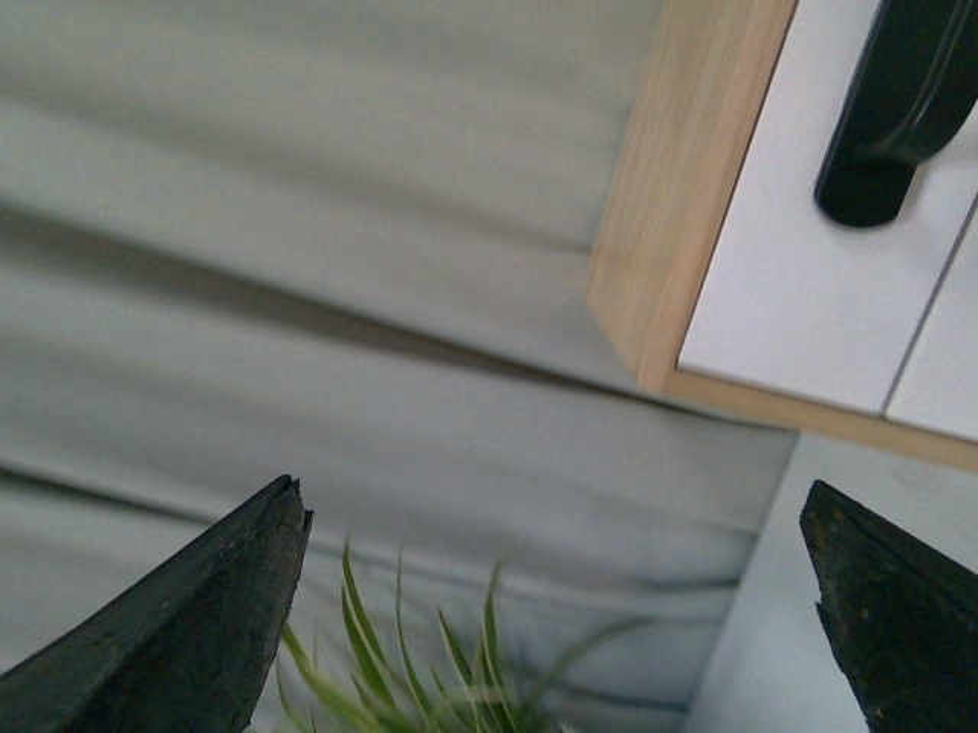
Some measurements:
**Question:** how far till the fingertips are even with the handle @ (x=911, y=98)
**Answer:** Estimated 4.5 in.

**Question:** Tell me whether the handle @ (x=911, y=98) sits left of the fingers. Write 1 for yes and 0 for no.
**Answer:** 0

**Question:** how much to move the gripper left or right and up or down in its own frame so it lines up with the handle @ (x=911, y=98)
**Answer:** You'd move 4.5 in right and 2.0 in up.

